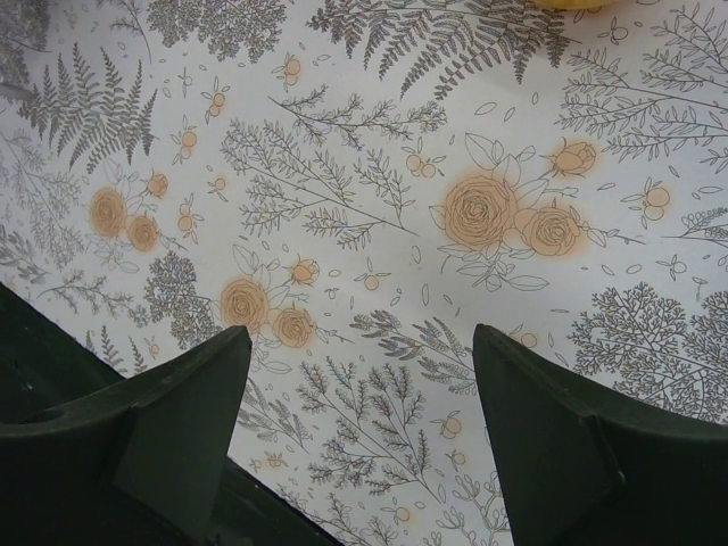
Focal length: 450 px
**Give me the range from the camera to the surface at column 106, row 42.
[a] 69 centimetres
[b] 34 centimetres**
b

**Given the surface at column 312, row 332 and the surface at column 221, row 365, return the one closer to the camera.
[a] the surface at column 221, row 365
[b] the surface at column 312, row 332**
a

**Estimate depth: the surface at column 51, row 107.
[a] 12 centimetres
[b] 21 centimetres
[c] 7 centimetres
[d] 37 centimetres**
d

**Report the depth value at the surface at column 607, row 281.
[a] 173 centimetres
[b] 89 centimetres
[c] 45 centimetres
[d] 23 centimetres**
d

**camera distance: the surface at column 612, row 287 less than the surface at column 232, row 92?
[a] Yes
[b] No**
a

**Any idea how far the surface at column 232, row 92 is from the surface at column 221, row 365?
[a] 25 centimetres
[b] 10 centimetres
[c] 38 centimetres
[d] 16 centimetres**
a

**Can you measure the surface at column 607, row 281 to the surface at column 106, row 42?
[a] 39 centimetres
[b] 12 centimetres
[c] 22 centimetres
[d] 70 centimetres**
a

